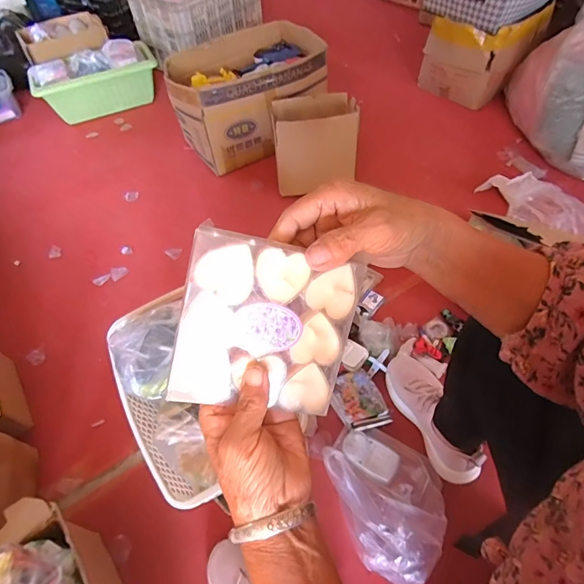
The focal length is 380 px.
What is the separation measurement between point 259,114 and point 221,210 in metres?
0.313

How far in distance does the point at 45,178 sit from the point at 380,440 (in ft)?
4.594

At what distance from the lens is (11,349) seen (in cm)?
94.9

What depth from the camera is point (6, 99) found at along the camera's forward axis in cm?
157.5

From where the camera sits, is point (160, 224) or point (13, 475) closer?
point (13, 475)

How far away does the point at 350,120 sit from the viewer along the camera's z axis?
3.271 ft

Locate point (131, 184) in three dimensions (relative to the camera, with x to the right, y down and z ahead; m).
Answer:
(-0.544, -0.365, 1.307)

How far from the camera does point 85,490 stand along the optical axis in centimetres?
74.1

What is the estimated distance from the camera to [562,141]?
1.165 meters

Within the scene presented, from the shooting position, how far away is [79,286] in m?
1.044

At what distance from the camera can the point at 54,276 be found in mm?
1075

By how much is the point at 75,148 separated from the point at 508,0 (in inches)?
62.13

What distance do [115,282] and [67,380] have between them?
280 mm

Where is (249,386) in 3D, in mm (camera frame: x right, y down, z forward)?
(-29, 63, 259)

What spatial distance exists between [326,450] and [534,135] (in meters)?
1.201

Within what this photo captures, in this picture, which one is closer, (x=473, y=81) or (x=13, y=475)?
(x=13, y=475)

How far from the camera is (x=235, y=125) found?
1.173 metres

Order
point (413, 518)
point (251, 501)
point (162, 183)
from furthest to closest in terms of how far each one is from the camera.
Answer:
point (162, 183) → point (413, 518) → point (251, 501)

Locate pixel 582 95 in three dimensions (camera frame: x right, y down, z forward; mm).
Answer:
(815, -551, 1078)

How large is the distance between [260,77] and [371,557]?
1.167m

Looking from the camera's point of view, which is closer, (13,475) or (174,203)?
(13,475)

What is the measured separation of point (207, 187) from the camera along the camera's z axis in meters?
1.219

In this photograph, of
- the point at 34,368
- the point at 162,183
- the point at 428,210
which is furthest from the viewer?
the point at 162,183
